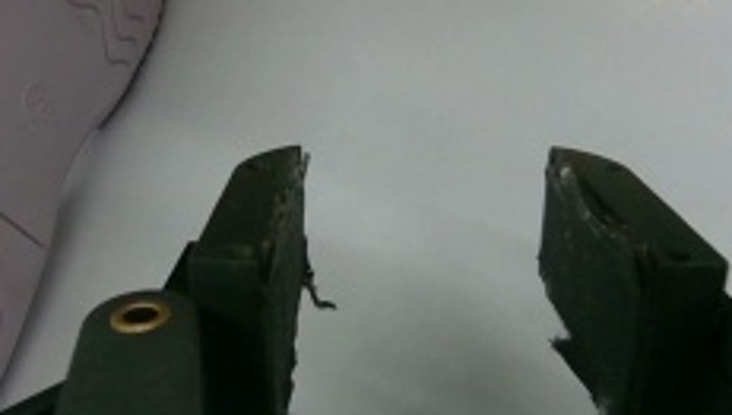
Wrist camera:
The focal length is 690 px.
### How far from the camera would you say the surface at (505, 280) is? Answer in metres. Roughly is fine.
0.15

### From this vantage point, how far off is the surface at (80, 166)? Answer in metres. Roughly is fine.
0.17

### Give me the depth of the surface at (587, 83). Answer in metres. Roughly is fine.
0.18

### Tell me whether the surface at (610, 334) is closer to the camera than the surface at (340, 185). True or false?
true

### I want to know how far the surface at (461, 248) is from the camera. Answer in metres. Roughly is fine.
0.15

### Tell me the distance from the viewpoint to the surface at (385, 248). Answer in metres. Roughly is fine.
0.16

